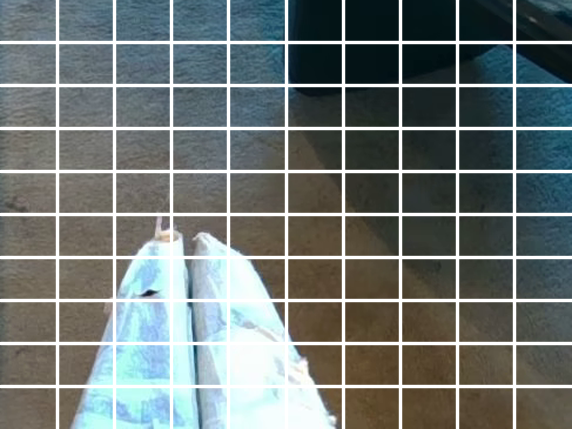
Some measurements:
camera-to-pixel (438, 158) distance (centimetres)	81.9
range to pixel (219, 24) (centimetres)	84.2
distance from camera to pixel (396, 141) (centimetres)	81.8
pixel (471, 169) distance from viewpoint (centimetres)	82.0
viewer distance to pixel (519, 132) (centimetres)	84.9
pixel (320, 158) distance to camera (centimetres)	79.4
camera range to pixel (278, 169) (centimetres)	78.0
